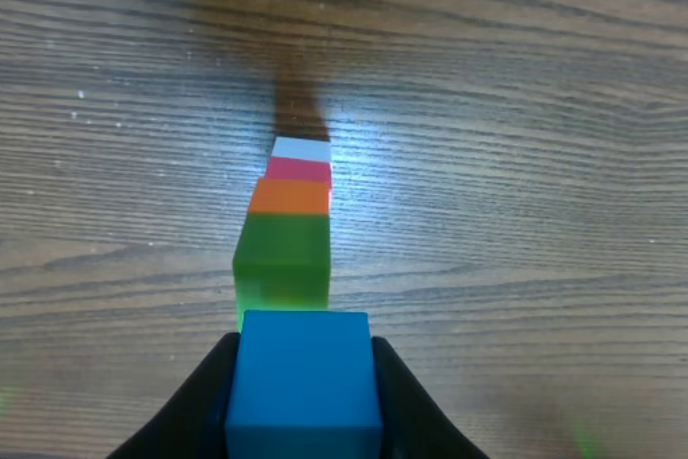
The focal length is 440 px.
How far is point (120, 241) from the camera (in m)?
0.234
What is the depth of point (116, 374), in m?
0.282
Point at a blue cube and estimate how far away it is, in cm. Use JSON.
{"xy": [304, 411], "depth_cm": 7.1}
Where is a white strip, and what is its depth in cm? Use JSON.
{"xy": [295, 148], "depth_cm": 19.4}
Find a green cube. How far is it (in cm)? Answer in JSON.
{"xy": [283, 245], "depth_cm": 12.5}
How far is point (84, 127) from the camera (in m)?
0.205
